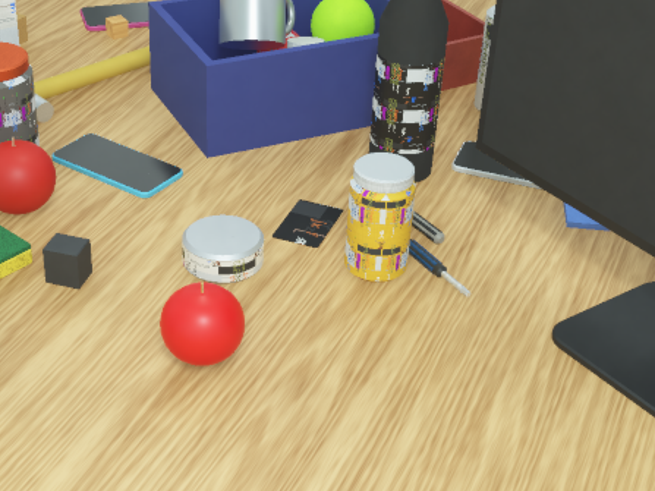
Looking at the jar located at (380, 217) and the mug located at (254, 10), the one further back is the mug.
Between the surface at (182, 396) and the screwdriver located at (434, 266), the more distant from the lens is the screwdriver located at (434, 266).
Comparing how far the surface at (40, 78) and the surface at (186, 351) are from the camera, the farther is the surface at (40, 78).
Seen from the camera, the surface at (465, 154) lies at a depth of 149 cm.
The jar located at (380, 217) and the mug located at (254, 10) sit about 41 cm from each other.
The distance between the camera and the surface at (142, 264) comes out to 127 cm.
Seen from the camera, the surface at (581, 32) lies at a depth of 116 cm.
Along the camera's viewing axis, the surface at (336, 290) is 125 cm out.
